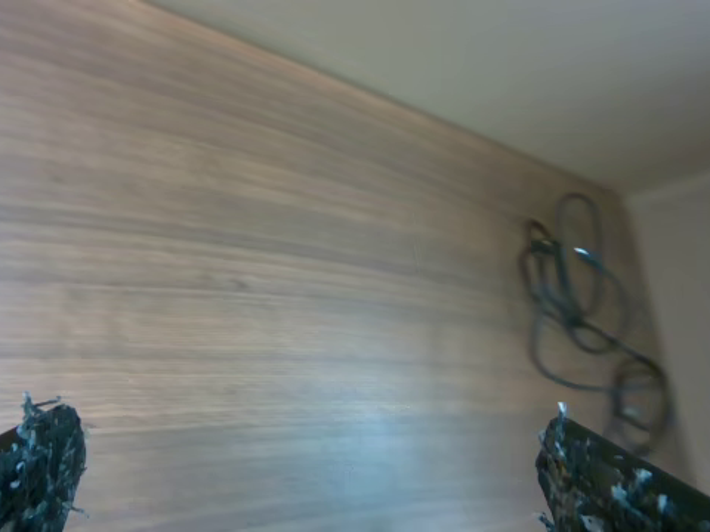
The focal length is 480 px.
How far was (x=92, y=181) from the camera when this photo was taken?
0.363 metres

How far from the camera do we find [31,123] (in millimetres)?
346

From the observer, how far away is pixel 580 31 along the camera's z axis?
53.4 cm

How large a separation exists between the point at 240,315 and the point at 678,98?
25.37 inches

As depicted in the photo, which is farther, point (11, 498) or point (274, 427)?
point (274, 427)

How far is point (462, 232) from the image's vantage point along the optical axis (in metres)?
0.629

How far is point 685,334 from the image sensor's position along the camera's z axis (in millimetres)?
868

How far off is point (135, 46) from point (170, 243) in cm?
18.7

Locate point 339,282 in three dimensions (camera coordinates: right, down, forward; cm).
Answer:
(-1.7, 1.7, 48.5)

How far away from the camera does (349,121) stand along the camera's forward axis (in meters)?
0.558

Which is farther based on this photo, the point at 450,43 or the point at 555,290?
the point at 555,290

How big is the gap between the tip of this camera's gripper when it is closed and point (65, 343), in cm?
30.1

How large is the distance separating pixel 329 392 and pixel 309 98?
1.037 feet

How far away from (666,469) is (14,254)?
92.2 cm

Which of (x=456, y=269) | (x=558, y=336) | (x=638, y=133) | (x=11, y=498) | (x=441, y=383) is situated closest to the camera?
(x=11, y=498)

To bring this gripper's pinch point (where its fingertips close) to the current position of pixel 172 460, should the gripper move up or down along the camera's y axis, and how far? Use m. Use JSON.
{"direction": "down", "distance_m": 0.111}

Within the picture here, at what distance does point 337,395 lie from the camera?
1.476ft

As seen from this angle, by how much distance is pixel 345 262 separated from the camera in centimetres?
49.8

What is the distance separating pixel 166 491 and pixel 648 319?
33.73 inches

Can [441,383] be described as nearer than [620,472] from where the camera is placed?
No

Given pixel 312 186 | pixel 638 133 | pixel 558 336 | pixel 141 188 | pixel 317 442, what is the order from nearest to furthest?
1. pixel 141 188
2. pixel 317 442
3. pixel 312 186
4. pixel 558 336
5. pixel 638 133

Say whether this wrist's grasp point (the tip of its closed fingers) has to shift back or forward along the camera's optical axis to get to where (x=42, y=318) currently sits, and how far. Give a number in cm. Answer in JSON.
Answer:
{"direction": "forward", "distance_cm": 22.3}

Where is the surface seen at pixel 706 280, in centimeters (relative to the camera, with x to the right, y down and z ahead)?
(59.5, 2.4, 85.6)

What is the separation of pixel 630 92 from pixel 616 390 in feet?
1.416

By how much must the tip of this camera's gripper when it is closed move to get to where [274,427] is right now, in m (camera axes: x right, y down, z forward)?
(-0.061, 0.103, 0.307)

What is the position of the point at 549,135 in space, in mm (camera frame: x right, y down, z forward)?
(287, -194, 733)

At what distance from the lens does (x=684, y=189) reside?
2.931ft
